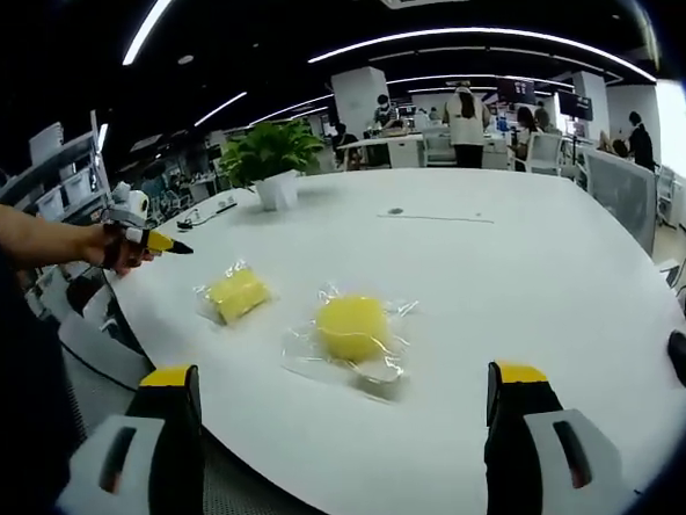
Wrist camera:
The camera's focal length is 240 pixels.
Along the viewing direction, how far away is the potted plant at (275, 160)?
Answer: 75.4 cm
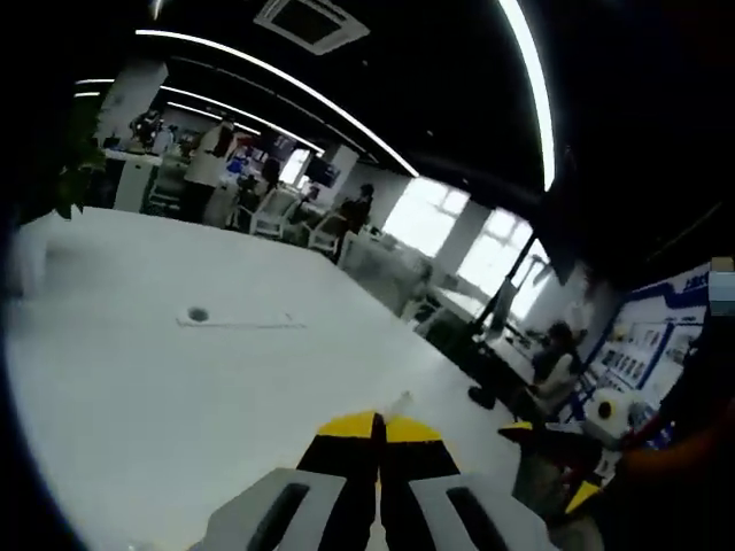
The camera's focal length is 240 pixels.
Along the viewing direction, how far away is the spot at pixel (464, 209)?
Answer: 481.3 cm
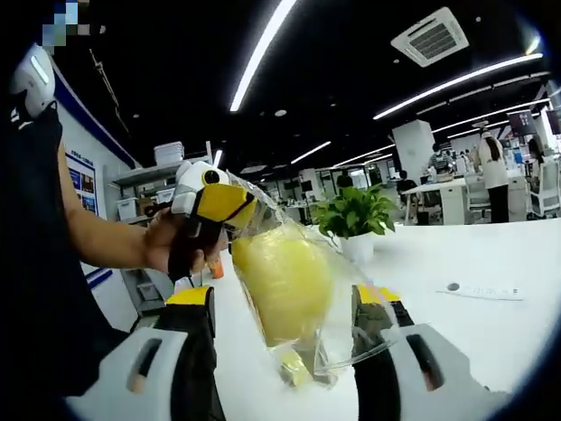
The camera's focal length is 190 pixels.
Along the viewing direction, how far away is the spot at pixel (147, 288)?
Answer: 189.1 cm
